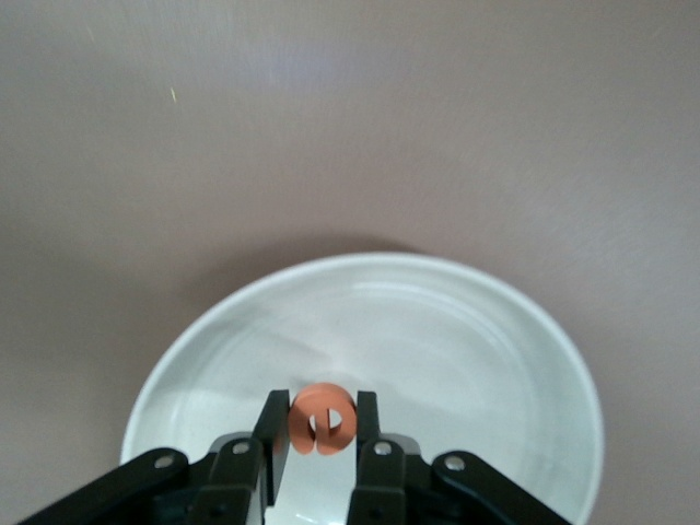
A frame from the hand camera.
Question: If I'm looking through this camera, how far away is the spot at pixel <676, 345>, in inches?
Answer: 7.9 in

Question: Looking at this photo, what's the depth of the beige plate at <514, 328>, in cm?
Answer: 17.2 cm

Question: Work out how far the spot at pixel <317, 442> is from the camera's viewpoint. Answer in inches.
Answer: 5.9 in

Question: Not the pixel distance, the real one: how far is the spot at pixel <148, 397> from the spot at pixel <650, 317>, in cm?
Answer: 21.9 cm

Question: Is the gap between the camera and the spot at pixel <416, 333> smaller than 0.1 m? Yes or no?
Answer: no

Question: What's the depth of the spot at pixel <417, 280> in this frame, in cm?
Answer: 16.6 cm

